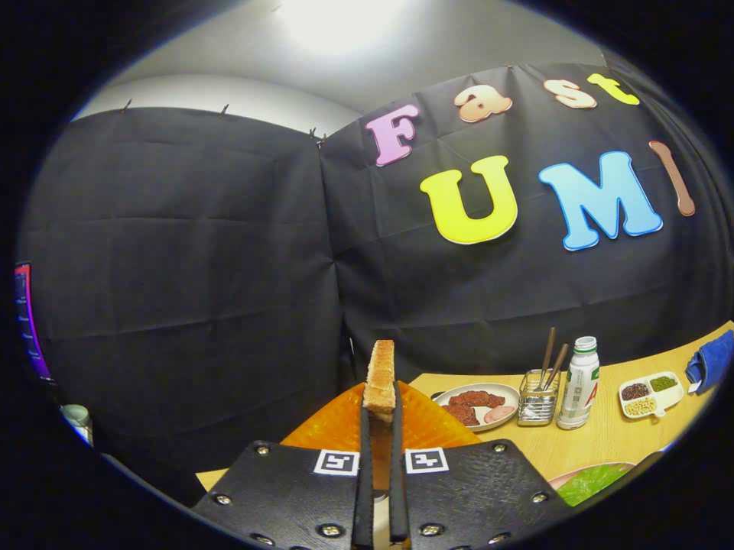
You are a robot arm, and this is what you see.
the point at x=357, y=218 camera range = 1.06 metres.
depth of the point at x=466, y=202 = 0.75 metres.
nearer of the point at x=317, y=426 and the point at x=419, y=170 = The point at x=317, y=426.
